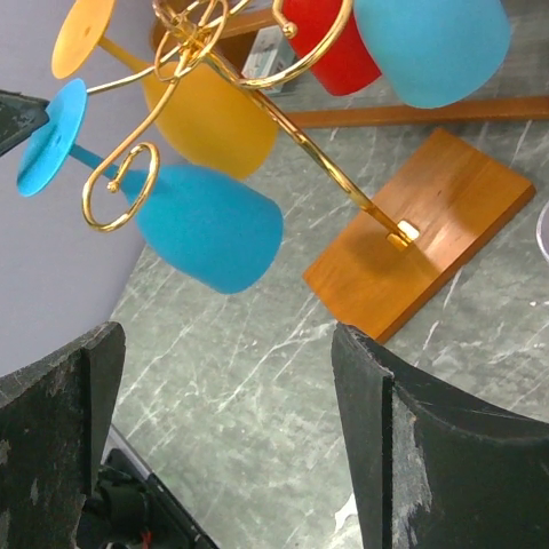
**I need to center on the blue cup located at (438, 40). Shift left or right?**
Right

